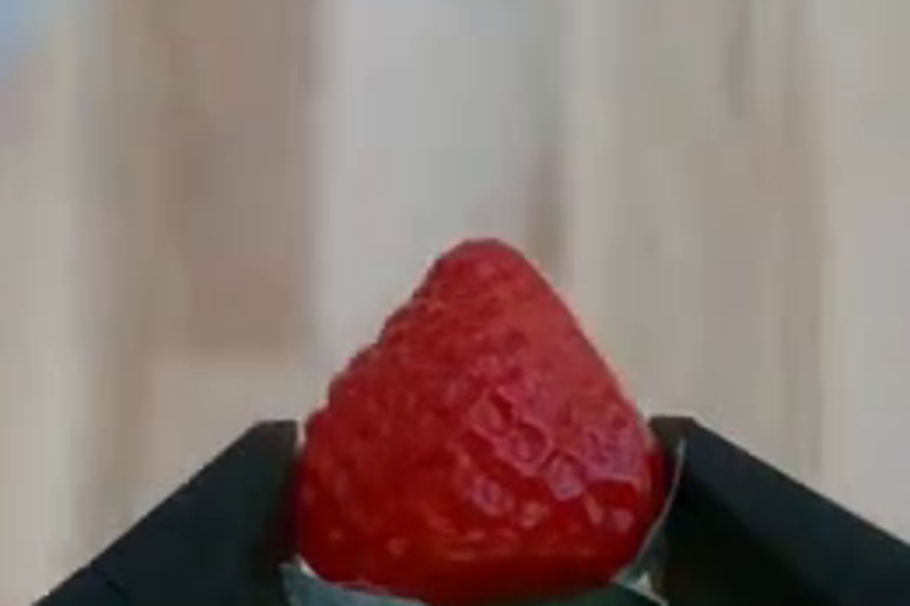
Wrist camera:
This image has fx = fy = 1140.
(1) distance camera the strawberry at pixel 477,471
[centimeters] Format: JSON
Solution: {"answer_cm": 8.5}
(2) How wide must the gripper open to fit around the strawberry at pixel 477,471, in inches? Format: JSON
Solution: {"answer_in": 1.1}
